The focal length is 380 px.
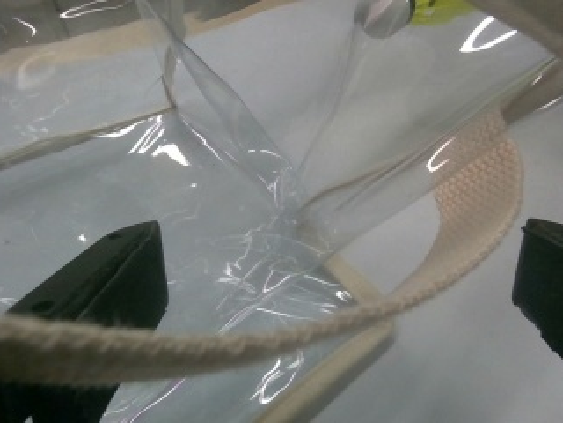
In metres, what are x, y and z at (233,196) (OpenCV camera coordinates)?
(-0.030, -0.009, 0.239)

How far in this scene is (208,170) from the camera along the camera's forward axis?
0.258m

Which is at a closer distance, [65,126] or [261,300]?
[261,300]

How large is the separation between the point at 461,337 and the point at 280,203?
0.123 metres

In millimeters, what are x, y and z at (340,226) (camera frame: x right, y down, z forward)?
(35, 9, 221)

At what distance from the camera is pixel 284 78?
1.148 ft

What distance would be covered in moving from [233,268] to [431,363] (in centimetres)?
10.5

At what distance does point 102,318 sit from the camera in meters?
0.067

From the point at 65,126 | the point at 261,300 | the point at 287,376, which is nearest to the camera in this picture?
the point at 287,376

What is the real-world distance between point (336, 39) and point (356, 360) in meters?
0.356

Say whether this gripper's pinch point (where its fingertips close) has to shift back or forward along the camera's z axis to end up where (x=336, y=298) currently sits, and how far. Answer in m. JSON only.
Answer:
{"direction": "forward", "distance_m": 0.070}

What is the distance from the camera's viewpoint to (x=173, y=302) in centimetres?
18.7

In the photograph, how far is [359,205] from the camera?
233 millimetres

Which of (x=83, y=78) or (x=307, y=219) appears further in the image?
(x=83, y=78)

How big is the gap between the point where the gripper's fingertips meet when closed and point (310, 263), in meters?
0.086

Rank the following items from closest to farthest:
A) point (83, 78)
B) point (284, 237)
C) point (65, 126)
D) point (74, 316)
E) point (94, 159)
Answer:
point (74, 316)
point (284, 237)
point (94, 159)
point (65, 126)
point (83, 78)

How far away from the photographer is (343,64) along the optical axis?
372 mm

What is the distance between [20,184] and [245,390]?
199mm

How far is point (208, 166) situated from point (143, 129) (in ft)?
0.227

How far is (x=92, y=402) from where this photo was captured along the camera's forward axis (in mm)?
64

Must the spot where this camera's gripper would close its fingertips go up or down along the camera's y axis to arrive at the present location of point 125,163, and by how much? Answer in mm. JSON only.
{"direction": "up", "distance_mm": 40}

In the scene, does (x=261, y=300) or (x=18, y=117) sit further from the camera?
(x=18, y=117)

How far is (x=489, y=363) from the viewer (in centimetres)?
16.2

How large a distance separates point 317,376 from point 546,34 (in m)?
0.133

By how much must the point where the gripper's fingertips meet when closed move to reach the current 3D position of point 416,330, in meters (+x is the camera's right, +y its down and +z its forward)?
(0.047, 0.048, 0.061)

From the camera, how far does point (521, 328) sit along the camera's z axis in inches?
6.82

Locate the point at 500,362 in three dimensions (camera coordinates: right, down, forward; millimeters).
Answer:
(97, 67, 163)
